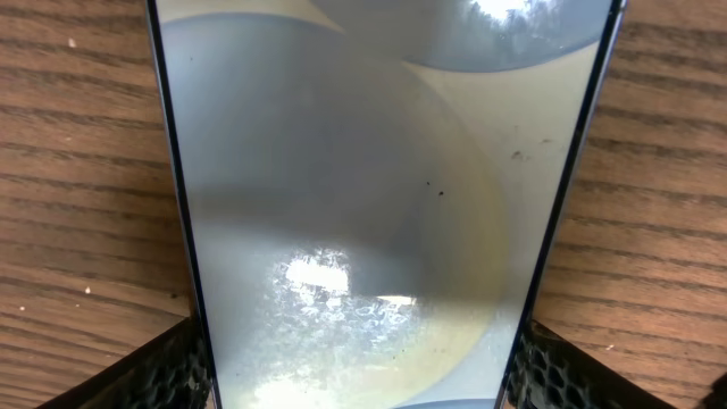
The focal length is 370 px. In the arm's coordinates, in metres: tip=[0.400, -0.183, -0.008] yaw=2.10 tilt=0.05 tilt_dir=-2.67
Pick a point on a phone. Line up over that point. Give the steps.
Phone: pixel (377, 118)
Where the gripper would land: (360, 336)
Offset right in the picture ≈ 0.003 m
Offset up in the picture ≈ 0.056 m
Picture right, in the arm's axes = (cos(yaw), sin(yaw)) = (cos(2.10), sin(2.10)) = (-0.505, 0.863)
Picture up, in the arm's axes = (-sin(yaw), cos(yaw)) = (-0.863, -0.505)
Move = offset right * picture right + offset up * picture up = 0.003 * (-0.505, 0.863) + 0.056 * (-0.863, -0.505) = (-0.050, -0.026) m
Goal = tip + move = (0.400, -0.183) + (-0.050, -0.026) = (0.350, -0.209) m
Distance to move = sqrt((-0.050)^2 + (-0.026)^2) = 0.056 m
Lined up to begin with (within 0.02 m)? 0.056 >= 0.02, so no
